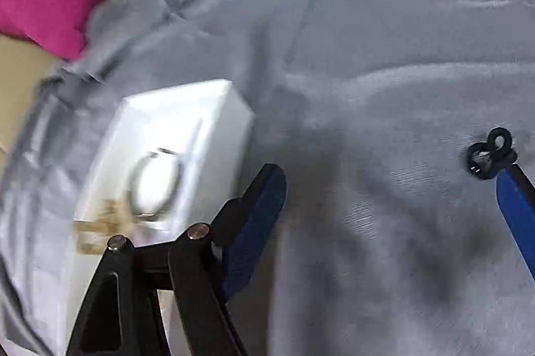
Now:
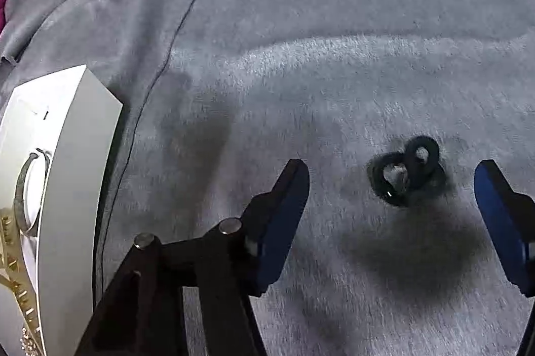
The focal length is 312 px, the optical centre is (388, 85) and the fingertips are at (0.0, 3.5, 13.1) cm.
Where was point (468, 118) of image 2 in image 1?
[530, 118]
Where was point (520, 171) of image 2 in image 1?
out of view
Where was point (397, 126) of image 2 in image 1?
[480, 125]
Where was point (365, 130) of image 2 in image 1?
[456, 129]
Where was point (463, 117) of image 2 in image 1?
[527, 118]
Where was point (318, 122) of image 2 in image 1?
[418, 125]
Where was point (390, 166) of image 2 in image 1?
[477, 152]
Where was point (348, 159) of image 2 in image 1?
[444, 149]
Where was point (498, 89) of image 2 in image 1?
out of view
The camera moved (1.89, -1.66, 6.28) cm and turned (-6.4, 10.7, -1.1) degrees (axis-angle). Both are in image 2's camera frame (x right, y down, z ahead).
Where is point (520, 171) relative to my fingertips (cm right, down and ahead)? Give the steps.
In image 1: out of view, so can't triangulate
Depth ~ 14.8 cm
Right of the camera ~ 6.9 cm
Down from the camera ~ 4.5 cm
From the fingertips = (right, down, depth) - fingertips = (6.9, 4.5, 14.8) - (0.0, 3.5, 13.1) = (6.9, 1.0, 1.7) cm
Is that point where the fingertips would close? no
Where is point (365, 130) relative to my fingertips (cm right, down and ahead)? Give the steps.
In image 1: (456, 129)
Lens distortion: small
With the camera's turn undone = (456, 129) rotated by (6.4, -10.7, 1.1) degrees = (396, 94)
Disparity in y = 94 - 130 = -36 px
Pixels from centre = 94 - 85 = 9 px
Depth = (focal length * move down - pixels from centre * move ahead) / disparity = (312 * (-1.66) - 9 * 6.28) / (-36) = (-517.92 - 56.52) / (-36) = -574.44 / (-36) = 16.0 cm
Right of the camera = (x - centre x) * depth / focal length = (365 - 388) * 16.0 / 312 = -1.2 cm
Down from the camera = (y - centre y) * depth / focal length = (130 - 85) * 16.0 / 312 = 2.3 cm
From the fingertips = (right, down, depth) - fingertips = (-1.2, 2.3, 16.0) - (0.0, 3.5, 13.1) = (-1.2, -1.2, 2.9) cm
Is that point where the fingertips would close? no
